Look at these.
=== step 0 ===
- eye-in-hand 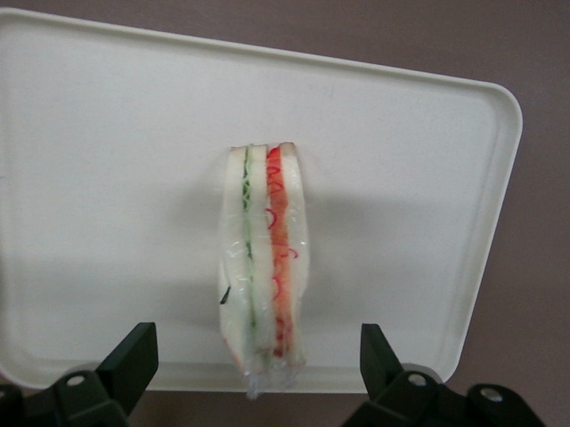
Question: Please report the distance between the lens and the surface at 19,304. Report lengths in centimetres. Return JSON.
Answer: {"result_cm": 25.6}

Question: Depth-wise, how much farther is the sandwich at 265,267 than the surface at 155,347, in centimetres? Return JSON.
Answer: {"result_cm": 5.1}

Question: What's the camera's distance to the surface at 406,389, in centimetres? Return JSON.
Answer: {"result_cm": 10.0}

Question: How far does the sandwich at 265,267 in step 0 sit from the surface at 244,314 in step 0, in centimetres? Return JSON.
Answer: {"result_cm": 2.9}

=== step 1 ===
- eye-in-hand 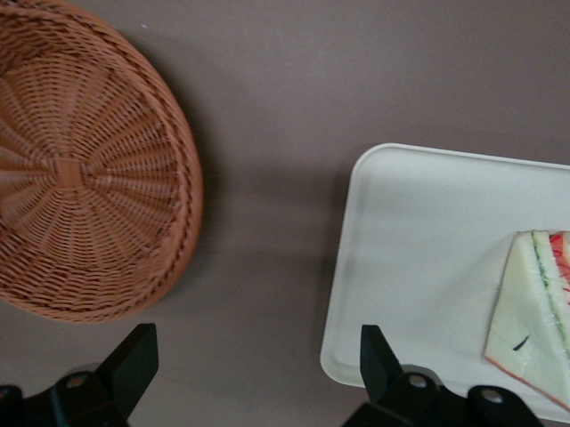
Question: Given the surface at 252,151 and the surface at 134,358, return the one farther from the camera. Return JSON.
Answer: {"result": "surface at 252,151"}

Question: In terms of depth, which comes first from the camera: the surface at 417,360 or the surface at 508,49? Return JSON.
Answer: {"result": "surface at 508,49"}

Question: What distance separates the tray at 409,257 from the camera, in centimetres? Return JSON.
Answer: {"result_cm": 34.0}

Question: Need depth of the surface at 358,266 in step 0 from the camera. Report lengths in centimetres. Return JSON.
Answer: {"result_cm": 28.0}

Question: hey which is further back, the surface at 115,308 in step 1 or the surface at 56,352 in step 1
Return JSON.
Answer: {"result": "surface at 56,352 in step 1"}

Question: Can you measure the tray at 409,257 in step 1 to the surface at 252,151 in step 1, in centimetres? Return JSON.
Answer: {"result_cm": 18.5}

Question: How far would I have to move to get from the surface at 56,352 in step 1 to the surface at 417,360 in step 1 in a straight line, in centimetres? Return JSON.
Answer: {"result_cm": 43.6}

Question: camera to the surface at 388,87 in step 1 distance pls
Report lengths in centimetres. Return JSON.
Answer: {"result_cm": 29.9}

